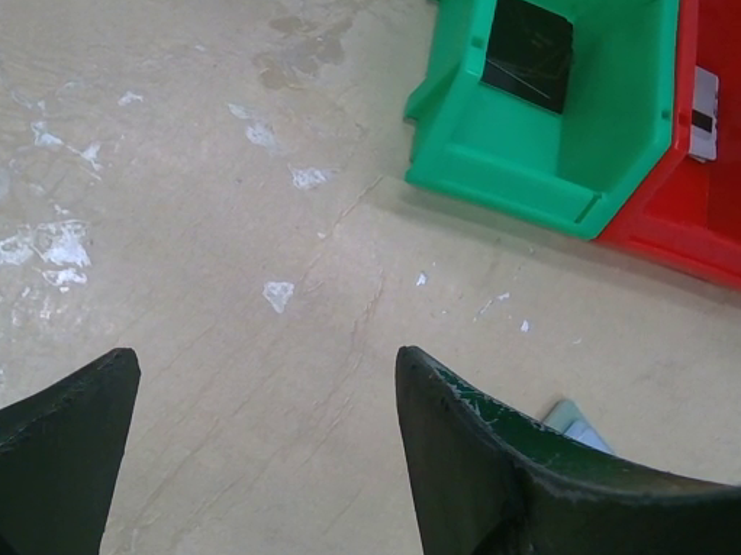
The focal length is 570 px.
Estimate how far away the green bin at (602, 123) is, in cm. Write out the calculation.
Real size: about 12.9 cm
Edge pixels: (429, 67), (674, 79)
Apparent size = sqrt((674 - 429)^2 + (79 - 67)^2) = 245 px
Depth = focal length * real size / apparent size = 570 * 12.9 / 245 = 30.0 cm
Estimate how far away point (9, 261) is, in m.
0.275
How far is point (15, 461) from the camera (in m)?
0.081
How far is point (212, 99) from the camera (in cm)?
31.6
